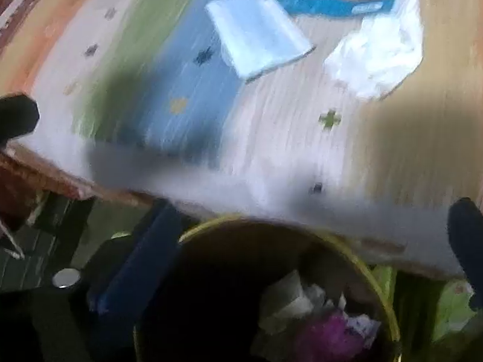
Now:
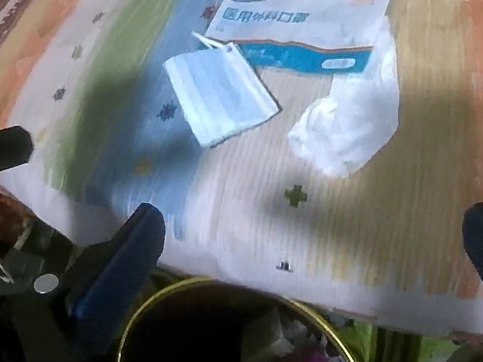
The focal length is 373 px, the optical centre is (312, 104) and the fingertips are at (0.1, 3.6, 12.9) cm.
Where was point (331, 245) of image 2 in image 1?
[364, 164]
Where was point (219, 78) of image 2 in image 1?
[257, 20]
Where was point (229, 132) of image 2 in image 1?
[267, 66]
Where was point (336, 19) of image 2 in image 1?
out of view
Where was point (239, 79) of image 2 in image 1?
[275, 22]
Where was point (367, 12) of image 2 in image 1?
out of view
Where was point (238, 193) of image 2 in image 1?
[274, 120]
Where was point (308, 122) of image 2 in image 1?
[342, 52]
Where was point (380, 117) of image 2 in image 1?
[406, 50]
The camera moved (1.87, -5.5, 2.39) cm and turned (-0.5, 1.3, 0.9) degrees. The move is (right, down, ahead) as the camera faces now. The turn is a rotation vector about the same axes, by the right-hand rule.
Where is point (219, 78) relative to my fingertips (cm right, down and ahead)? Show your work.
In image 1: (257, 20)
Lens distortion: small
Corrected for the turn = (257, 20) rotated by (0.5, -1.3, -0.9) degrees = (247, 17)
Parallax in y = 17 - 78 = -61 px
Pixels from centre = 17 - 104 = -87 px
Depth = (focal length * move down - pixels from centre * move ahead) / parallax = (373 * (-5.5) - (-87) * 2.39) / (-61) = (-2051.5 - (-207.93)) / (-61) = -1843.57 / (-61) = 30.2 cm
Right of the camera: about -7.7 cm
Down from the camera: about -2.2 cm
Offset = (right, down, depth) - fingertips = (-7.7, -2.2, 30.2) - (0.1, 3.6, 12.9) = (-7.8, -5.8, 17.3) cm
Between the fingers? no
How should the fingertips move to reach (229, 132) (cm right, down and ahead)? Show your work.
In image 1: (267, 66)
Lens distortion: small
Corrected for the turn = (267, 66) rotated by (0.5, -1.3, -0.9) degrees = (258, 63)
Parallax in y = 63 - 132 = -69 px
Pixels from centre = 63 - 104 = -41 px
Depth = (focal length * move down - pixels from centre * move ahead) / parallax = (373 * (-5.5) - (-41) * 2.39) / (-69) = (-2051.5 - (-97.99)) / (-69) = -1953.51 / (-69) = 28.3 cm
Right of the camera = (x - centre x) * depth / focal length = (229 - 312) * 28.3 / 373 = -6.3 cm
Down from the camera = (y - centre y) * depth / focal length = (132 - 104) * 28.3 / 373 = 2.1 cm
Offset = (right, down, depth) - fingertips = (-6.3, 2.1, 28.3) - (0.1, 3.6, 12.9) = (-6.4, -1.5, 15.4) cm
Between the fingers? no
